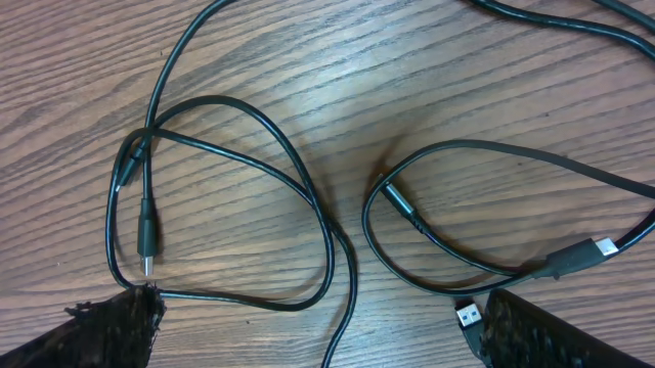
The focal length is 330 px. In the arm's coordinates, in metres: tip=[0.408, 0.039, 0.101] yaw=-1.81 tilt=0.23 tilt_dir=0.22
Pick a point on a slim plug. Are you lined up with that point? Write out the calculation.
Slim plug: pixel (148, 235)
Spot straight below the gripper: (343, 201)
Error right in the image ~ -0.124 m
Error up in the image ~ -0.025 m
Image right, in the arm's axes = (cos(yaw), sin(yaw)) = (cos(-1.81), sin(-1.81)) = (-0.237, -0.972)
Image up, in the arm's axes = (-sin(yaw), cos(yaw)) = (0.972, -0.237)
Move = error right * image right + error up * image up = -0.124 * (-0.237, -0.972) + (-0.025) * (0.972, -0.237) = (0.005, 0.126) m
New position = tip + move = (0.408, 0.039) + (0.005, 0.126) = (0.413, 0.165) m
Length of the move = sqrt(0.005**2 + 0.126**2) = 0.126 m
Lined up (within 0.02 m)? 0.126 >= 0.02, so no
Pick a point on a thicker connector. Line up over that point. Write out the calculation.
Thicker connector: pixel (573, 256)
Spot straight below the gripper: (343, 201)
Error right in the image ~ 0.121 m
Error up in the image ~ -0.021 m
Image right, in the arm's axes = (cos(yaw), sin(yaw)) = (cos(-1.81), sin(-1.81)) = (-0.237, -0.972)
Image up, in the arm's axes = (-sin(yaw), cos(yaw)) = (0.972, -0.237)
Move = error right * image right + error up * image up = 0.121 * (-0.237, -0.972) + (-0.021) * (0.972, -0.237) = (-0.049, -0.113) m
New position = tip + move = (0.408, 0.039) + (-0.049, -0.113) = (0.359, -0.074) m
Length of the move = sqrt((-0.049)**2 + (-0.113)**2) = 0.123 m
Lined up before the move (within 0.02 m)? 0.123 >= 0.02, so no
